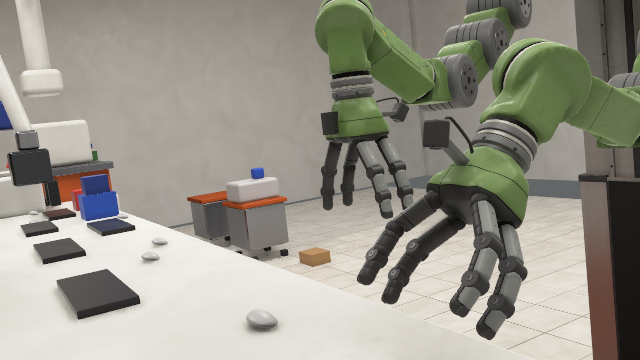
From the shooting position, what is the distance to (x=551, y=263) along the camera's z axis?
4.061 meters

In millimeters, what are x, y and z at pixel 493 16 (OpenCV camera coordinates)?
(344, -325, 1145)

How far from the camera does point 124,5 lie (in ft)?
24.237

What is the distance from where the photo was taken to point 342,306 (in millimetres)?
1262

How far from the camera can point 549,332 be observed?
9.535ft

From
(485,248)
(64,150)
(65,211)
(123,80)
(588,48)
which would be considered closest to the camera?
(485,248)

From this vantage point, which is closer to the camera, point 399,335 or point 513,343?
point 399,335

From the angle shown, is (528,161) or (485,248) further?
(528,161)

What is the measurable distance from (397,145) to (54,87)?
6095 millimetres

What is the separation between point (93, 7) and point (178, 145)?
200.9cm

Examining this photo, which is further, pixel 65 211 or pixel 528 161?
pixel 65 211

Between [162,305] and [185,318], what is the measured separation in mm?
149

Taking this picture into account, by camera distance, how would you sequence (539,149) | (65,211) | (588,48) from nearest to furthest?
1. (588,48)
2. (65,211)
3. (539,149)

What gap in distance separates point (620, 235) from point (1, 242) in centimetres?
269.2

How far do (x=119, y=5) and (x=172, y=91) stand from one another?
1.248 meters

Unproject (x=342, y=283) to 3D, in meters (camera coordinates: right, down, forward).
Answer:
(0.163, 0.750, 4.183)

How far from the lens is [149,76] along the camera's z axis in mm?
7576

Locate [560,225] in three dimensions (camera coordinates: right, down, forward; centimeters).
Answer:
(215.1, 40.7, 516.2)

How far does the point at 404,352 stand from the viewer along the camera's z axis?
38.84 inches

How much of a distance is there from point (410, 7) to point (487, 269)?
9843 millimetres

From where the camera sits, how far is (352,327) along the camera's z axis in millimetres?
1131

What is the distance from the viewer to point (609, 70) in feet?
4.003

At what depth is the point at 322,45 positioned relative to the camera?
2.597ft
